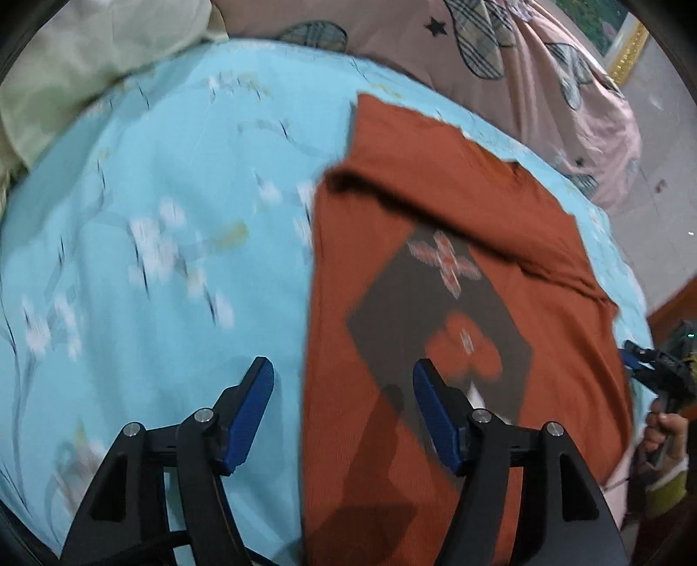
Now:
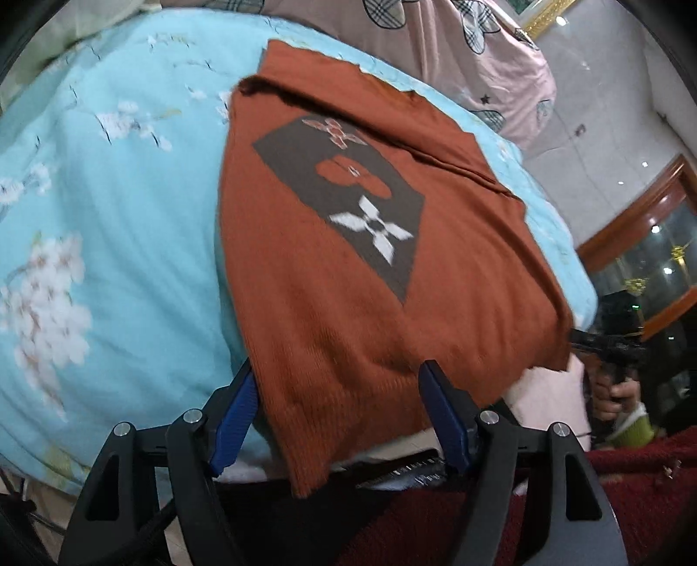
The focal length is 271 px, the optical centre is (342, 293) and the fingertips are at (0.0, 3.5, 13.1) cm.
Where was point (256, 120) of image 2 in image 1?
[350, 257]
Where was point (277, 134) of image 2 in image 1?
[378, 289]
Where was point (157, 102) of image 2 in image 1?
[212, 212]
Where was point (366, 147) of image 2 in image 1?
[480, 281]
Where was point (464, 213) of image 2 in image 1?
[564, 353]
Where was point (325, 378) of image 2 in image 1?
out of view
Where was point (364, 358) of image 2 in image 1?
out of view
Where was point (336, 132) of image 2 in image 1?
[449, 263]
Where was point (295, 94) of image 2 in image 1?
[397, 198]
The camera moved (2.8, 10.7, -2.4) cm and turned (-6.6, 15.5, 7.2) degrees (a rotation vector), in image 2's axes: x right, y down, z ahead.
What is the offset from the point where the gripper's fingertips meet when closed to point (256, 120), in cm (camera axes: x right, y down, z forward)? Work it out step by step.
Match in image 1: (350, 257)
Lens distortion: too large to triangulate
Depth by eye ≈ 18.7 cm
Right of the camera ≈ -7.4 cm
Down from the camera ≈ -14.7 cm
Offset = (right, down, depth) - fingertips = (-7.4, -14.7, 18.7) - (0.0, 3.5, 13.1) = (-7.4, -18.2, 5.6) cm
Between the fingers? no
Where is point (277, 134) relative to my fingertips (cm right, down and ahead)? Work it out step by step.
Match in image 1: (378, 289)
Lens distortion: too large to triangulate
Depth by eye ≈ 18.8 cm
Right of the camera ≈ -5.3 cm
Down from the camera ≈ -12.9 cm
Offset = (right, down, depth) - fingertips = (-5.3, -12.9, 18.8) - (0.0, 3.5, 13.1) = (-5.3, -16.4, 5.7) cm
Between the fingers? no
